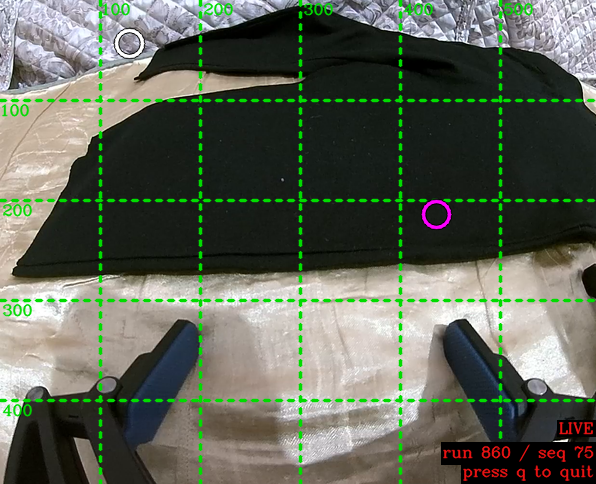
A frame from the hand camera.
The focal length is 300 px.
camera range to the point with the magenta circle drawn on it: 5 inches
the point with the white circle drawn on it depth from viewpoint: 12 inches
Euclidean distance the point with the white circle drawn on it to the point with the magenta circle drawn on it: 18 inches
